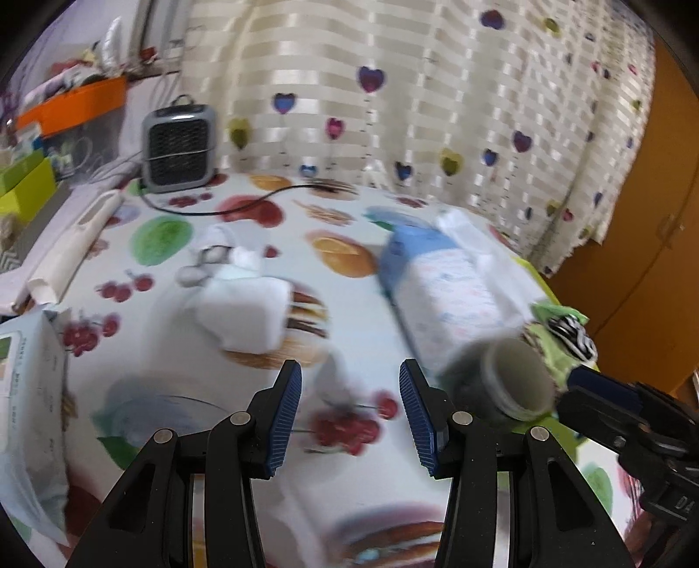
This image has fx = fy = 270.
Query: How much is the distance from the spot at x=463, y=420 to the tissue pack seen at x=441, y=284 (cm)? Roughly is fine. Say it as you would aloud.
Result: Fourteen centimetres
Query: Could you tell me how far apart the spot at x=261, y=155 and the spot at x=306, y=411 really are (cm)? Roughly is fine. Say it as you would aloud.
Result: Forty-nine centimetres
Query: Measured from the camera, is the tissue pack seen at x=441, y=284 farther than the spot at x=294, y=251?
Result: Nope
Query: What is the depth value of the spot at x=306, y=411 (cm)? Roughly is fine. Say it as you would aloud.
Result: Seventeen centimetres
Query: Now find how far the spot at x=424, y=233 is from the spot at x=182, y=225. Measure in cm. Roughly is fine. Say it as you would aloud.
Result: Twenty-eight centimetres
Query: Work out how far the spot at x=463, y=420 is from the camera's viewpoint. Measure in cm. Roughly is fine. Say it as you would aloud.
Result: Seven centimetres
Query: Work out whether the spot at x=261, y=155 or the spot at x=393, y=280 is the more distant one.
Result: The spot at x=261, y=155
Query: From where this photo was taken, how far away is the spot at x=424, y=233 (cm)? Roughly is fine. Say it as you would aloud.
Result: Twenty-five centimetres
